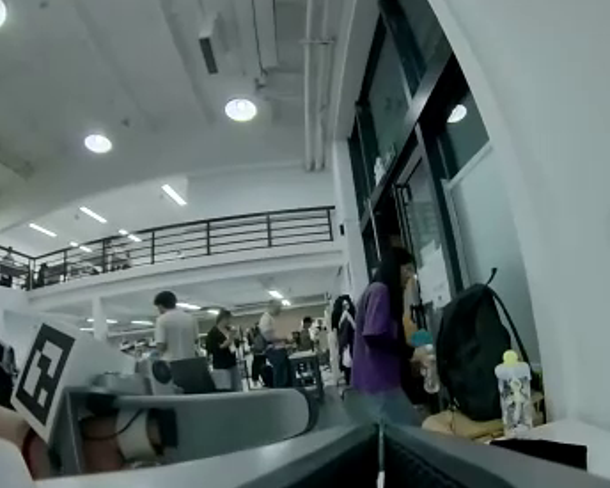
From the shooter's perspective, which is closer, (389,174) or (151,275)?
(389,174)

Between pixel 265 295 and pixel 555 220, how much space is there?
4.88 metres

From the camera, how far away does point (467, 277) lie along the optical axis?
5.121 ft

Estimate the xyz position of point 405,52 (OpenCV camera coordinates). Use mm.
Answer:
(858, -1964, 2371)

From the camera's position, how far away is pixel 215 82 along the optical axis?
14.223ft

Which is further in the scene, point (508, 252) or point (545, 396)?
point (508, 252)

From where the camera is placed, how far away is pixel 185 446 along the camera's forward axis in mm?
106

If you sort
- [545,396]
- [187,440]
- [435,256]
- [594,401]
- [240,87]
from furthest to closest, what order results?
1. [240,87]
2. [435,256]
3. [545,396]
4. [594,401]
5. [187,440]

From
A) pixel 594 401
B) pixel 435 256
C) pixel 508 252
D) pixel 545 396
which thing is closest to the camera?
pixel 594 401

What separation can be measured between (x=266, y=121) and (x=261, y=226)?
6.692ft

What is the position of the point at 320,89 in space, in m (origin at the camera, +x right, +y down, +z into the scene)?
(0.135, -2.453, 4.187)

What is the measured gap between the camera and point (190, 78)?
4.11m

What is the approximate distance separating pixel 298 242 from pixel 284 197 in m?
0.93

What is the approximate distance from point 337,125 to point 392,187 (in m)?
2.38

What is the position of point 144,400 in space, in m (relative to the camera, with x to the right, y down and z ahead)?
(-0.084, 0.071, 0.117)

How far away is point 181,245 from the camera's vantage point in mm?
5000

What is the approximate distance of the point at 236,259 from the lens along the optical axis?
483.5 cm

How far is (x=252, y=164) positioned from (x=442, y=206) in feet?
13.59

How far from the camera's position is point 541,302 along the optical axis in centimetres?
56.5

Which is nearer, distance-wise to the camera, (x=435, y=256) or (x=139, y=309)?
(x=435, y=256)

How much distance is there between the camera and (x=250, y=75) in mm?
4328

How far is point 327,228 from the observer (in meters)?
4.90

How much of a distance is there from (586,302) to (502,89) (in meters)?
0.76
